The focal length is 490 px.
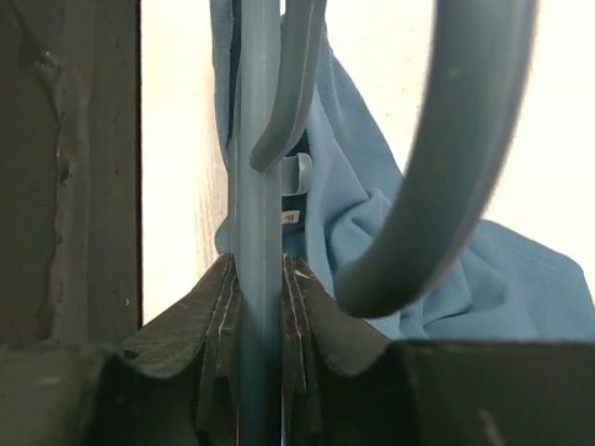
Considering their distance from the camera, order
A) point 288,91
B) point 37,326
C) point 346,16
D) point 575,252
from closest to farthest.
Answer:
1. point 288,91
2. point 37,326
3. point 575,252
4. point 346,16

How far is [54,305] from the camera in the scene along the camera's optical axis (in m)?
0.345

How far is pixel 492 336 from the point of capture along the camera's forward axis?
317 millimetres

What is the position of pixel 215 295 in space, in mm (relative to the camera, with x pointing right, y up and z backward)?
(-18, -16, -106)

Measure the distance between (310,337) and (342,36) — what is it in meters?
0.357

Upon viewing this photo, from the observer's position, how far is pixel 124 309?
1.139 feet

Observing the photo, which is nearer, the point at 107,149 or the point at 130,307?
the point at 130,307

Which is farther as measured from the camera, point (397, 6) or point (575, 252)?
point (397, 6)

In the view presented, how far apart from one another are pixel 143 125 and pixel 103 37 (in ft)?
0.294

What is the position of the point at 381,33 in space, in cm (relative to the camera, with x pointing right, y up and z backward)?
(6.9, 15.6, -39.6)

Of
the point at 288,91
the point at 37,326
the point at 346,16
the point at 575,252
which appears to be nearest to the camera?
the point at 288,91

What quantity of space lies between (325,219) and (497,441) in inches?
10.01

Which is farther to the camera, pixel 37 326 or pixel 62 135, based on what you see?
pixel 62 135

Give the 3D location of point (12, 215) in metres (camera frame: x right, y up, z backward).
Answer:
(-0.219, 0.005, -0.357)

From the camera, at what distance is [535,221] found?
36.9 centimetres

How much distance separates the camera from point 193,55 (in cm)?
38.8

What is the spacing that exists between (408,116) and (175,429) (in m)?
0.362

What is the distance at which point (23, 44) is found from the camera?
1.263ft

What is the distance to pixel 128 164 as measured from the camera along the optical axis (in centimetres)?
36.8

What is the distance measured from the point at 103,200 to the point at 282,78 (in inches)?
11.86

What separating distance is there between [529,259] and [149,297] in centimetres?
27.4

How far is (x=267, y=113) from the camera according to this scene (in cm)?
11.4

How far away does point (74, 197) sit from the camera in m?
0.361
